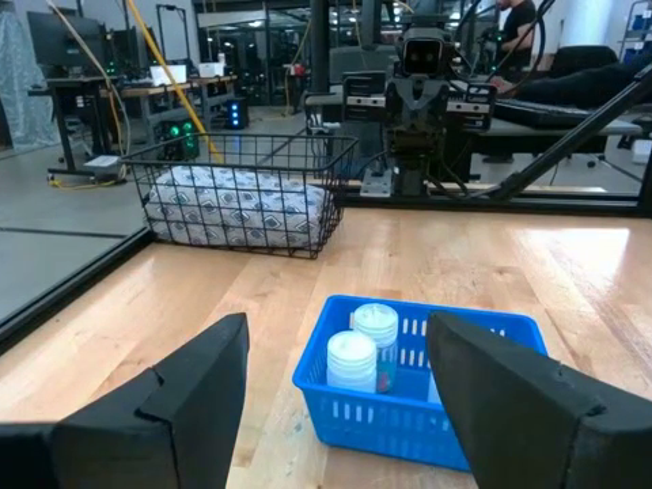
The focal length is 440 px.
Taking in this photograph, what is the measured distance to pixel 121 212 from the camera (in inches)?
125.97

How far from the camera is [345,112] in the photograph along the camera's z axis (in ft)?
1.91

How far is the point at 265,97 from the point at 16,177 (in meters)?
2.77

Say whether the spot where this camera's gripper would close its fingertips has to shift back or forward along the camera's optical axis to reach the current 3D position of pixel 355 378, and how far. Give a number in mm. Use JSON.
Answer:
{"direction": "forward", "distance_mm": 164}

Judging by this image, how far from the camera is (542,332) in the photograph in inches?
16.17

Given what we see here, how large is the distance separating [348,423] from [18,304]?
7.556ft

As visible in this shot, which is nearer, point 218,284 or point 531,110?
point 218,284

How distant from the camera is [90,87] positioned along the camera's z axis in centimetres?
361.4

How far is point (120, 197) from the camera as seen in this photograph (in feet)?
11.56

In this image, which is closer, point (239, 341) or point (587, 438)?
point (587, 438)

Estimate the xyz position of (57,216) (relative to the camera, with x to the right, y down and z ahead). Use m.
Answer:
(-1.978, -0.206, 3.107)

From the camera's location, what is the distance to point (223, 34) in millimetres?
4856

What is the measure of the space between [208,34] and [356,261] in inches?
199.44

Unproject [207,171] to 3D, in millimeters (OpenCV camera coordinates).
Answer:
(-156, -95, 568)

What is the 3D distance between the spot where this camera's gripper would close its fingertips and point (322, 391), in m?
0.16

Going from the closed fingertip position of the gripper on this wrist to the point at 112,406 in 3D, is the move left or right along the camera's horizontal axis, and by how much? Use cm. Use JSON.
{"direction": "left", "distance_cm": 3.3}

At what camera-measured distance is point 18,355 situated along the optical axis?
1.220 feet

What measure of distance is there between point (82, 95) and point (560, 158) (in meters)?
4.01

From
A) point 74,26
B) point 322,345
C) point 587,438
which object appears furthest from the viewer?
point 74,26

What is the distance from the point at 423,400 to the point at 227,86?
5.20 metres

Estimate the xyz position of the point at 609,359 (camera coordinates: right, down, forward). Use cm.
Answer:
(23.3, 9.5, 37.4)

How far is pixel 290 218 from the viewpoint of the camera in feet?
1.80

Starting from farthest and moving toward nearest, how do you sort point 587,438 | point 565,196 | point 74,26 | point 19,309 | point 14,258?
1. point 74,26
2. point 14,258
3. point 565,196
4. point 19,309
5. point 587,438

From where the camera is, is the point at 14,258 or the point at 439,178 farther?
the point at 14,258

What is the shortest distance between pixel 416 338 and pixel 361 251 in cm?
24.2

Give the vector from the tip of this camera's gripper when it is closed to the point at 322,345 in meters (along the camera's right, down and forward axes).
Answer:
(-0.006, 0.051, 0.201)

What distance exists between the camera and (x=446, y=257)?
0.56m
